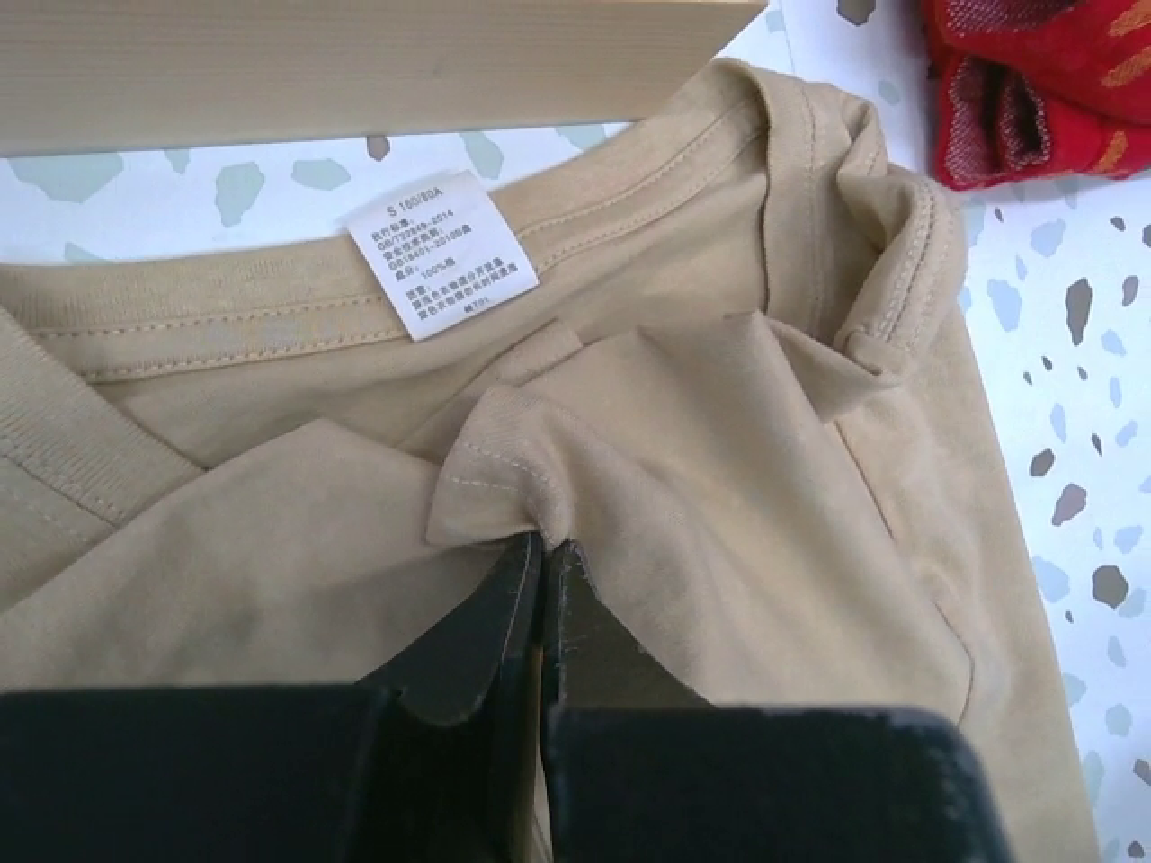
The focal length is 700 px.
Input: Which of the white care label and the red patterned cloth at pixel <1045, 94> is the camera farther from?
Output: The red patterned cloth.
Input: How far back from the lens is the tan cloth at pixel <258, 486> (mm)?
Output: 134mm.
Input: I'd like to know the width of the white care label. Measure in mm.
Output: 30mm.
